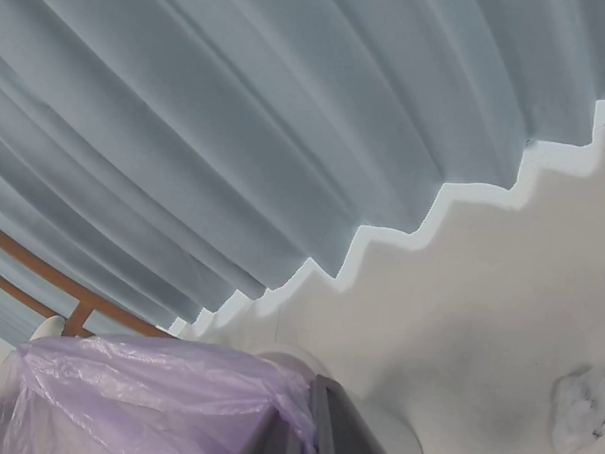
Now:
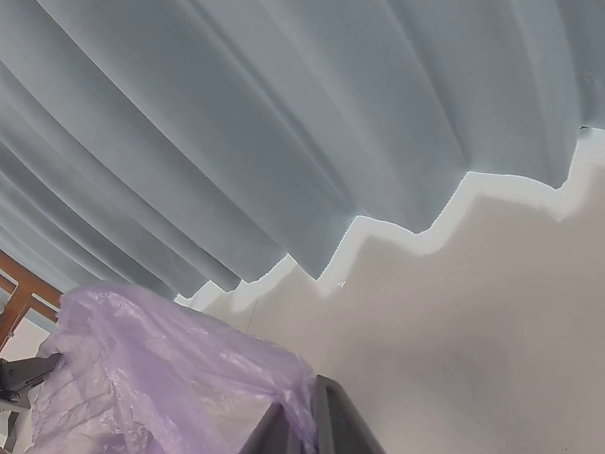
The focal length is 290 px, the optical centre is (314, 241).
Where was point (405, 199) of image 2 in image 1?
[399, 207]
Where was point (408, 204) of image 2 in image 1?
[402, 211]
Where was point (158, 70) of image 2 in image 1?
[208, 121]
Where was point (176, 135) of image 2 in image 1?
[226, 171]
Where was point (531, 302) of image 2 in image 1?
[498, 270]
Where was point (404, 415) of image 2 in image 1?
[419, 363]
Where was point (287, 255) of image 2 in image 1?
[308, 261]
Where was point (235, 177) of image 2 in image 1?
[270, 201]
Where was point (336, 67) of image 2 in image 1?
[347, 119]
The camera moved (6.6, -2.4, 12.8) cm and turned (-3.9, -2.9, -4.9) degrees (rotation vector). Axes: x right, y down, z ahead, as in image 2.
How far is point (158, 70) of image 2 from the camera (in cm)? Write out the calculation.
Same point in image 1: (208, 121)
Lens distortion: too large to triangulate
Depth ~ 31.5 cm
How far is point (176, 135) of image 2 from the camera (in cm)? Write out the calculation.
Same point in image 1: (226, 171)
Lens distortion: too large to triangulate
Depth ~ 34.2 cm
